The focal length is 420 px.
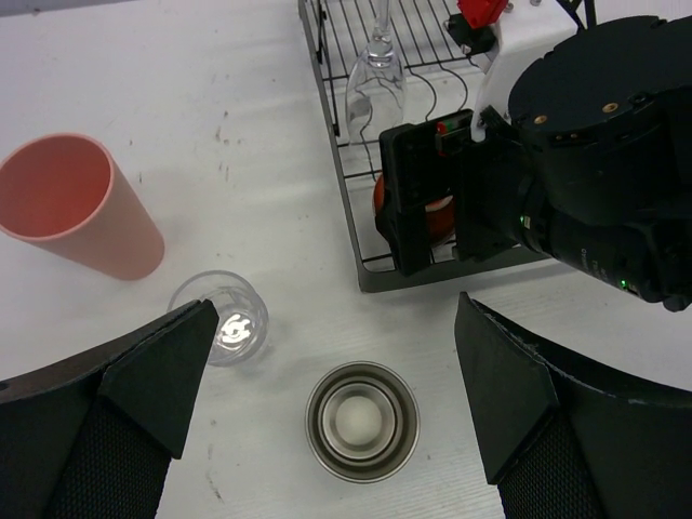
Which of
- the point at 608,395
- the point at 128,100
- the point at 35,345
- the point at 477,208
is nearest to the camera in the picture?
the point at 608,395

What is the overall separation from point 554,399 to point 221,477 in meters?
0.34

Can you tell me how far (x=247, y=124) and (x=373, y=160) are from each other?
5.97 inches

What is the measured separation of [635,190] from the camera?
0.498ft

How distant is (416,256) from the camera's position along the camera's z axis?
0.29 meters

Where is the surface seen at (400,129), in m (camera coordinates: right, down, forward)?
(0.028, -0.078, 0.246)

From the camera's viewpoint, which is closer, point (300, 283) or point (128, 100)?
point (300, 283)

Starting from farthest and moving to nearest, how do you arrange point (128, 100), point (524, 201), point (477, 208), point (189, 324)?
point (128, 100)
point (477, 208)
point (524, 201)
point (189, 324)

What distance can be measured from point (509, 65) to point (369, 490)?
320mm

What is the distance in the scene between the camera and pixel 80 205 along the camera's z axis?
13.93 inches

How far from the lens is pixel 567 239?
0.21 m

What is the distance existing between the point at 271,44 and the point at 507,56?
0.38 m

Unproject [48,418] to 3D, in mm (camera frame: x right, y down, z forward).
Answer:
(-51, 26, 70)

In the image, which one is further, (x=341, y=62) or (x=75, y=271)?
(x=341, y=62)

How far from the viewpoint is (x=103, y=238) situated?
0.31 meters

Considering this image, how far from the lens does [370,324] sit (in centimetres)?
38.9

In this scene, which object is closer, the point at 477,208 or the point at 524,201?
the point at 524,201

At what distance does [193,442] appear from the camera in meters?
0.35

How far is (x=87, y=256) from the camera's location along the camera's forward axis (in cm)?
31.8

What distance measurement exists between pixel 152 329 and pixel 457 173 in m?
0.20

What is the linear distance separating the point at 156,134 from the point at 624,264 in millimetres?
457

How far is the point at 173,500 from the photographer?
0.34 metres

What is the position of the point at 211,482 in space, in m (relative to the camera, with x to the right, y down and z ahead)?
(-0.115, 0.179, 0.340)
